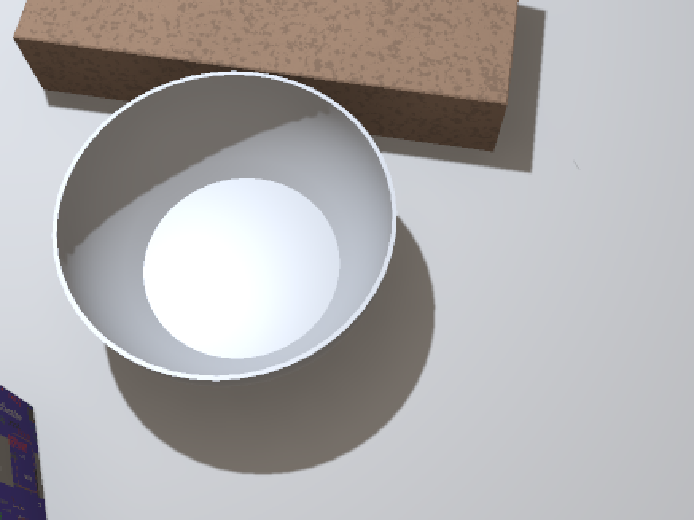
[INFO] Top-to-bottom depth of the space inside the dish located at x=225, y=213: 2.1 inches
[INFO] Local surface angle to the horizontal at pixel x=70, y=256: 81 degrees
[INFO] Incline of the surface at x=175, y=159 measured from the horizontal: 58 degrees
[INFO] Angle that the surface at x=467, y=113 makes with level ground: 90 degrees
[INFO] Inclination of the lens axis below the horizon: 67 degrees
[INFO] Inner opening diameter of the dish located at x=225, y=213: 5.4 inches
